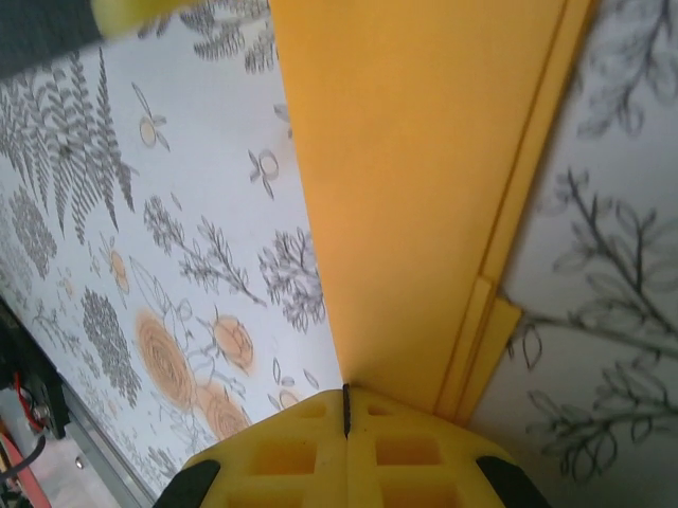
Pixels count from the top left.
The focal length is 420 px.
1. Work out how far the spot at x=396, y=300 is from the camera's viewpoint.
The spot at x=396, y=300 appears at a camera distance of 2.9 inches.
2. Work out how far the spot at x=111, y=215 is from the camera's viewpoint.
The spot at x=111, y=215 appears at a camera distance of 6.0 inches.
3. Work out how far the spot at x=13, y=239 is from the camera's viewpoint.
The spot at x=13, y=239 appears at a camera distance of 10.6 inches.
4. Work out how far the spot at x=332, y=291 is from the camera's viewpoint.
The spot at x=332, y=291 appears at a camera distance of 3.3 inches.
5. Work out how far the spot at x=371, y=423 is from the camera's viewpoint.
The spot at x=371, y=423 appears at a camera distance of 2.9 inches.
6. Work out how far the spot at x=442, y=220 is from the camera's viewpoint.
The spot at x=442, y=220 appears at a camera distance of 2.5 inches.
